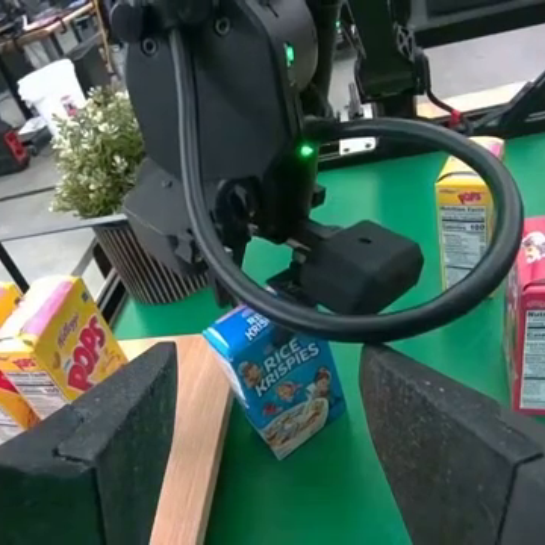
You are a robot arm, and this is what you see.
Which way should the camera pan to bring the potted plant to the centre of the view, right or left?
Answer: Left.
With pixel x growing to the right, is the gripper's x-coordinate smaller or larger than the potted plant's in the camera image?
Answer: Larger.
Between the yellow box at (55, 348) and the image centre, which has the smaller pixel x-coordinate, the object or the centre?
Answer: The object.
